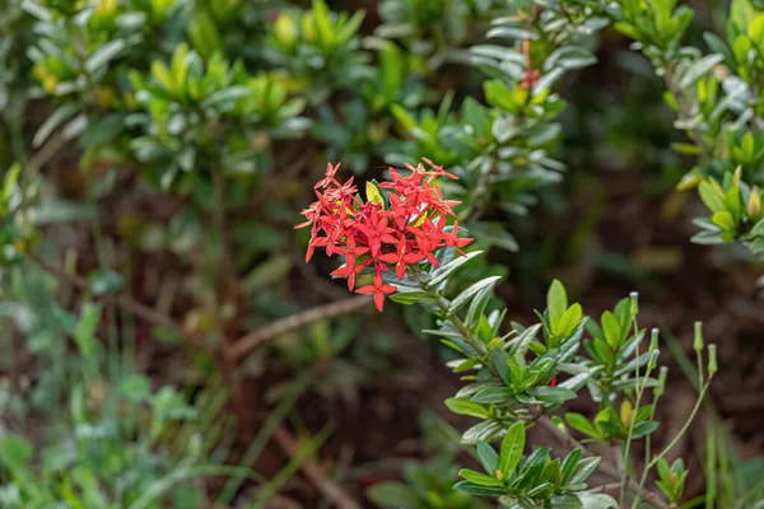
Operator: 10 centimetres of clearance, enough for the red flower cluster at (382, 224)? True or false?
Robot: True.
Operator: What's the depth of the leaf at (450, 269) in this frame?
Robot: Looks like 51.2 centimetres.
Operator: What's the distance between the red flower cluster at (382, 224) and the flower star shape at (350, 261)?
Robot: Close to 2.0 centimetres.
